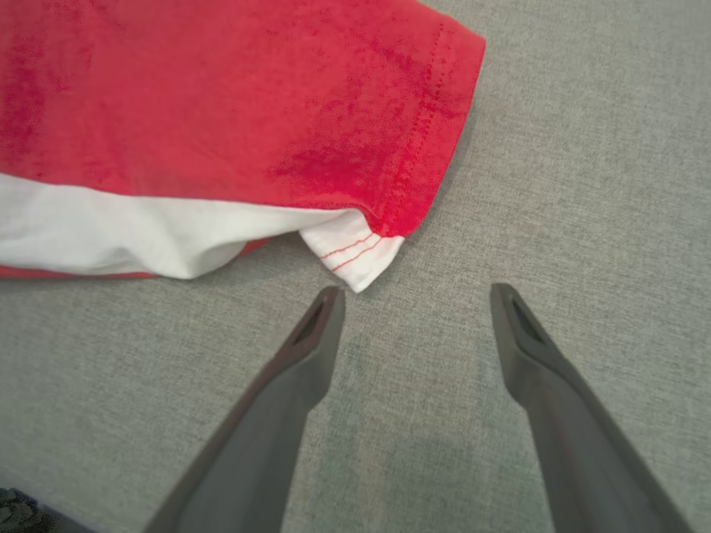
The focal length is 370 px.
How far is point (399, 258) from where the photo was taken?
5.67 inches

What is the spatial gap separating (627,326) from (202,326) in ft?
0.53

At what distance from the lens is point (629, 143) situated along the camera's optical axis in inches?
5.82

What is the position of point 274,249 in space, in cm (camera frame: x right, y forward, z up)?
(-3.2, 15.3, 0.7)

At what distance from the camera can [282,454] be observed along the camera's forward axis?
0.07 metres

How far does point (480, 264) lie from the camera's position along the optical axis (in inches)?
5.46

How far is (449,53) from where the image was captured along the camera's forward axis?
129 millimetres

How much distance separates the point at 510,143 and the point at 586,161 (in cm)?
3.4

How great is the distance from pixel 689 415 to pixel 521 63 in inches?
6.58

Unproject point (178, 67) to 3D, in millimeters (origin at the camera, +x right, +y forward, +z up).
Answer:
(-63, 137, 71)

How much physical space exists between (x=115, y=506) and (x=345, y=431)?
0.312 ft

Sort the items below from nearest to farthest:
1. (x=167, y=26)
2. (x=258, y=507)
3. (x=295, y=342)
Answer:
(x=258, y=507), (x=295, y=342), (x=167, y=26)

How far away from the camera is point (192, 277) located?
0.15 meters

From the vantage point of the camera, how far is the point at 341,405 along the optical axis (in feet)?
0.44

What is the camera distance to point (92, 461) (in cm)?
15.2

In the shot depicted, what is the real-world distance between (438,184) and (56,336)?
16.8 centimetres

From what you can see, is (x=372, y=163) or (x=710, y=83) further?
(x=710, y=83)

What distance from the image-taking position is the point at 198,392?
0.479ft

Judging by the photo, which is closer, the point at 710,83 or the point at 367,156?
the point at 367,156

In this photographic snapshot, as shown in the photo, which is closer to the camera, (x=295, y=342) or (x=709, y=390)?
(x=295, y=342)

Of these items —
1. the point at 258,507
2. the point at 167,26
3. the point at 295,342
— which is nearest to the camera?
the point at 258,507

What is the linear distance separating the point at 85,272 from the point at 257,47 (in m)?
0.11

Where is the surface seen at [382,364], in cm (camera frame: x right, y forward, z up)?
(1.0, 13.5, -3.6)
